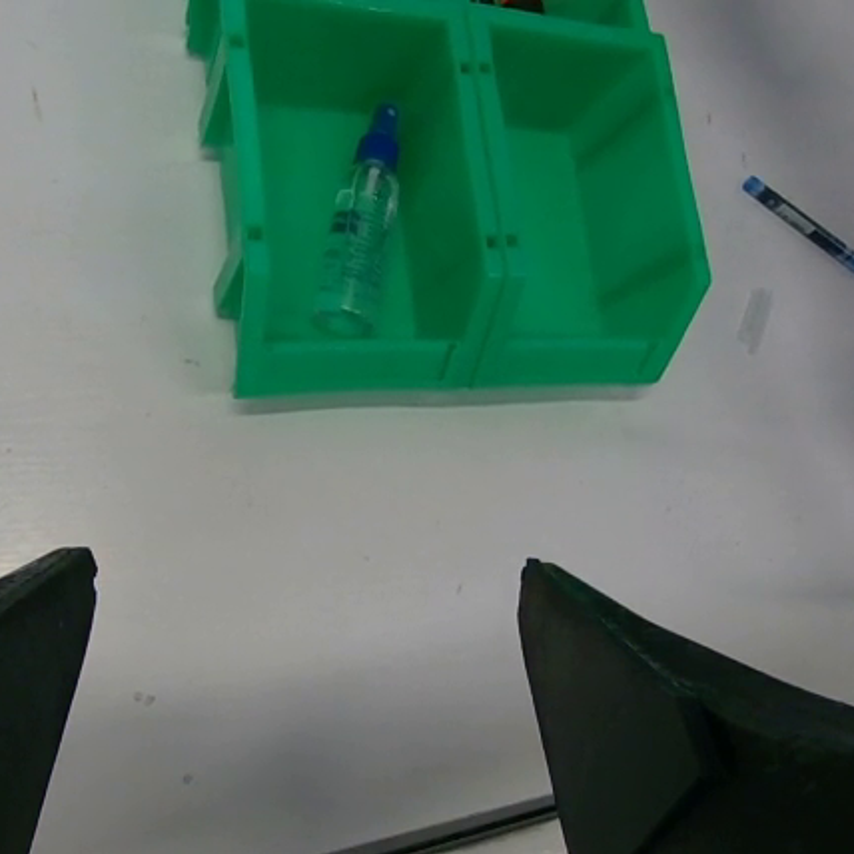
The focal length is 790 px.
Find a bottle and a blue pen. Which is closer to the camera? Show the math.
Bottle: pixel (348, 300), depth ~ 38.4 cm
Blue pen: pixel (757, 188), depth ~ 52.9 cm
Compare the depths: 38.4 < 52.9
Answer: bottle
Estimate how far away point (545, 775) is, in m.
0.399
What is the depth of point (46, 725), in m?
0.127
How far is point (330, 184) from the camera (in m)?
0.422
